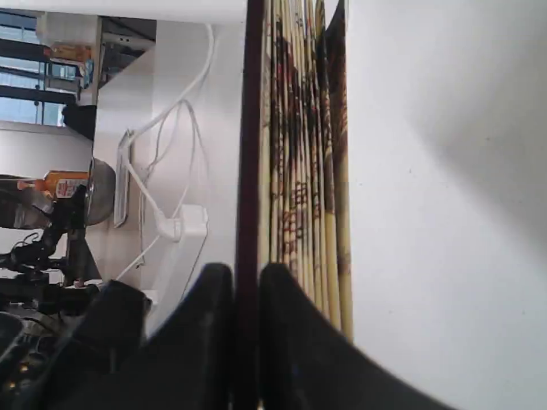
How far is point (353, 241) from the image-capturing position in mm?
388

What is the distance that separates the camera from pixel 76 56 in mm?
2717

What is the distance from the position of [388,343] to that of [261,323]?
269 mm

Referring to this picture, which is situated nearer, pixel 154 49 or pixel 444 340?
pixel 444 340

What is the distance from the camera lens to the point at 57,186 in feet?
5.218

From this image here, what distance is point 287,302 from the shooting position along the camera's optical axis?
0.097 metres

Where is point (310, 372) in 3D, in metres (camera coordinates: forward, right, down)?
(0.074, 0.005, 0.023)

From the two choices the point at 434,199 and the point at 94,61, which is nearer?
the point at 434,199

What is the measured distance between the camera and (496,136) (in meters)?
0.274

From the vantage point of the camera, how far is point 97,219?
1555mm

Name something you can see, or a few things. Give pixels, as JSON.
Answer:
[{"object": "fan", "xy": [301, 143]}]

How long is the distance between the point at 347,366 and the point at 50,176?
5.543 feet

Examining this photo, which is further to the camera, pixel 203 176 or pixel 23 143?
pixel 23 143

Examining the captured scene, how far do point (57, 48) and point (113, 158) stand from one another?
1473 mm

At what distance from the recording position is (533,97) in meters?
0.255

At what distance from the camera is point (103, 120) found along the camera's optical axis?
1.987 metres

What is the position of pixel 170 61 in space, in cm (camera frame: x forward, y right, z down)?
(96.5, -19.5, -27.2)

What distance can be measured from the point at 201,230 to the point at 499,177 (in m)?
0.479
